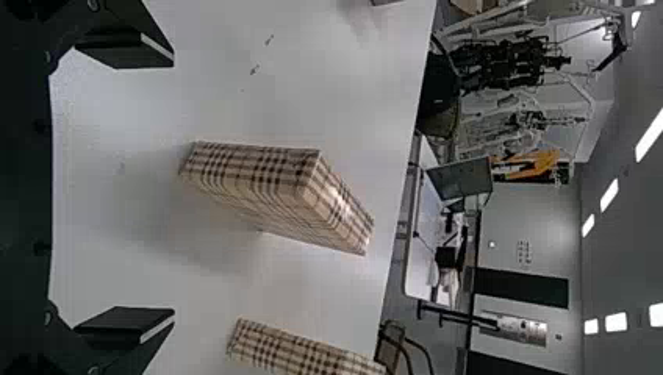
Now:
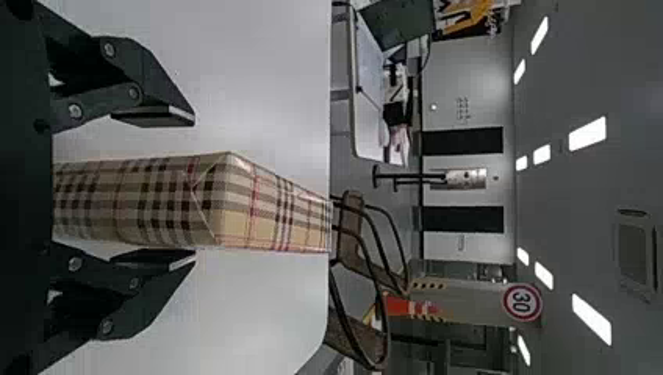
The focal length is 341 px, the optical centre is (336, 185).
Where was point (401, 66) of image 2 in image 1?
[457, 215]
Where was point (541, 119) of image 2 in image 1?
[614, 281]
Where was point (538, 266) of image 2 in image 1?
out of view
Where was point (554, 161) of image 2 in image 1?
[631, 334]
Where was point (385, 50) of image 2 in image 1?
[444, 200]
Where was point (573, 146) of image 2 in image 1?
[655, 321]
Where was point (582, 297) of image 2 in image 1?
out of view
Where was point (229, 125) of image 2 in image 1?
[323, 284]
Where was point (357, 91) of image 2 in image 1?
[414, 236]
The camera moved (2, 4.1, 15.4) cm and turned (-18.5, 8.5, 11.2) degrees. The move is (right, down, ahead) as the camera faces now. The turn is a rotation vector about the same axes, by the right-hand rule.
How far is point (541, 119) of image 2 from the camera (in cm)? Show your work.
Match in image 1: (614, 281)
Lens distortion: small
Without the rotation = (614, 281) rotated by (18.5, -8.5, -11.2) degrees = (537, 120)
Disparity in x = 537 - 541 = -4 px, too small to triangulate
Depth by eye: about 673.4 cm
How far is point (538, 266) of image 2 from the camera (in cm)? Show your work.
Match in image 1: out of view, so can't triangulate
Depth by eye: about 703.0 cm
